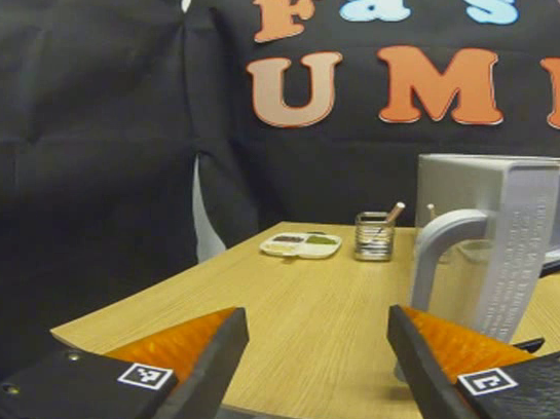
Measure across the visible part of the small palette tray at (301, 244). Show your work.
Actual size ≈ 18.4 cm
Opposite edges: (261, 243), (340, 247)
Size in pixels = √((340 − 261)² + (247 − 243)²) = 79 px
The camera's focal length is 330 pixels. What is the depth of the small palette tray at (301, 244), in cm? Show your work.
Distance = focal length × actual size / size in pixels = 330 × 18.4 / 79 = 76.9 cm
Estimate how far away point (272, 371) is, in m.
0.293
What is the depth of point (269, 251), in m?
0.695
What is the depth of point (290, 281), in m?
0.554
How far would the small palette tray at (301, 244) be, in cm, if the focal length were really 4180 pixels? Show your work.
Distance = focal length × actual size / size in pixels = 4180 × 18.4 / 79 = 973.6 cm
